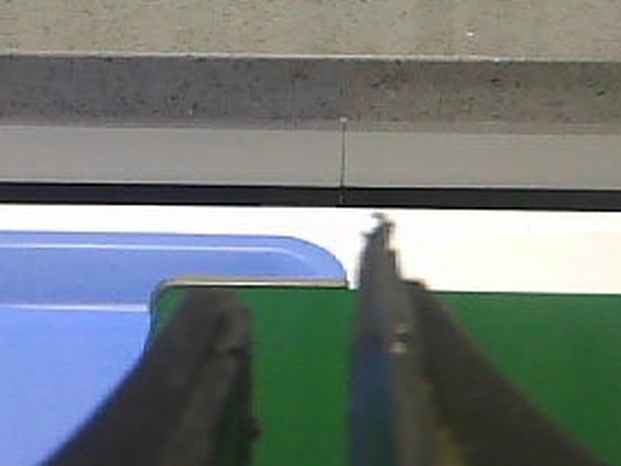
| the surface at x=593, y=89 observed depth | 57.7 centimetres |
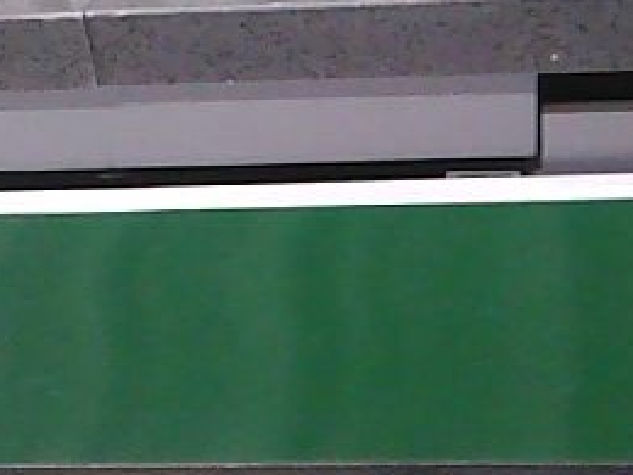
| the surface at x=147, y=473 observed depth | 31.1 centimetres |
